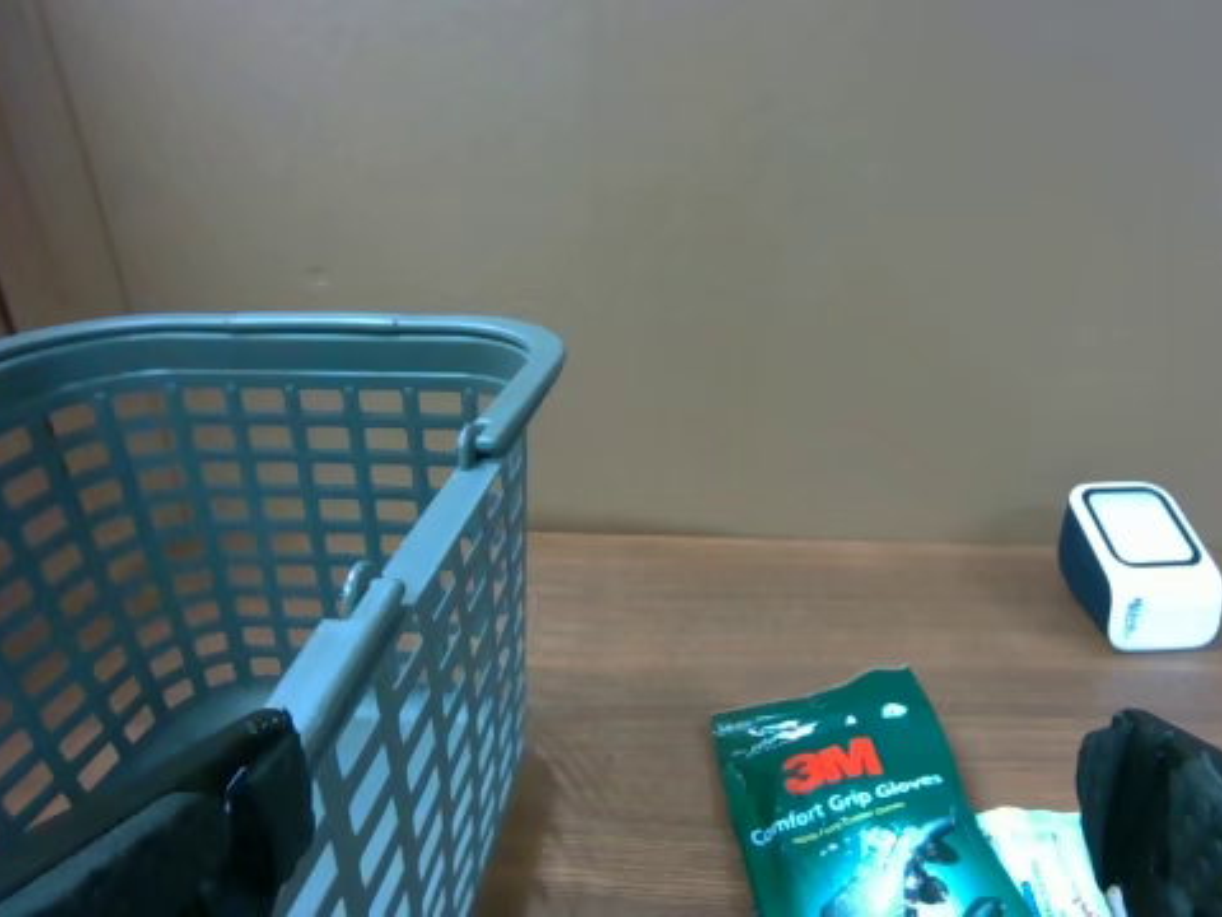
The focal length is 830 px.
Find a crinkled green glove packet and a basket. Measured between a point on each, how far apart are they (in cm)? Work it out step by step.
Crinkled green glove packet: at (854, 824), depth ≈ 44.7 cm
Basket: at (176, 472), depth ≈ 50.6 cm
Difference across the image ≈ 44.9 cm
Depth difference = 50.6 - 44.7 = 5.9 cm
Total distance = √(difference across the image² + depth difference²) = √(44.9² + 5.9²) = 45.3 cm
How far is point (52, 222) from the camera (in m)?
0.671
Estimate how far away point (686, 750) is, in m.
0.543
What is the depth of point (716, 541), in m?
0.781
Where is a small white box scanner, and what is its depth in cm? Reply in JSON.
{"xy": [1139, 564], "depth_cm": 62.4}
